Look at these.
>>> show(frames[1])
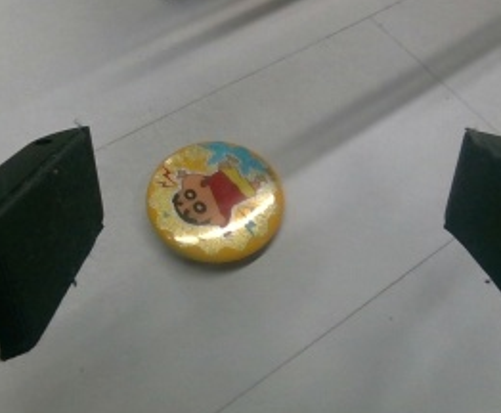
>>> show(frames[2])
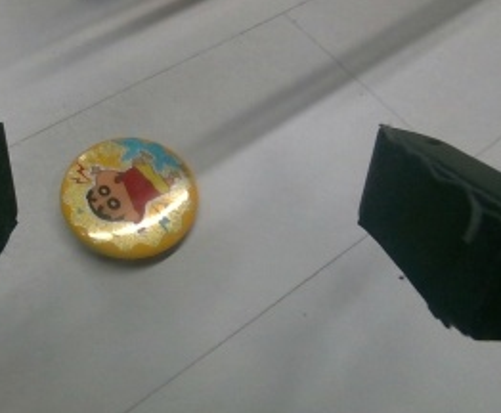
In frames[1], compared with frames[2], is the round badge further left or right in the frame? right
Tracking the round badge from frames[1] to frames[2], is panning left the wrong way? no
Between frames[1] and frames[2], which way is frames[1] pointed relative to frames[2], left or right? left
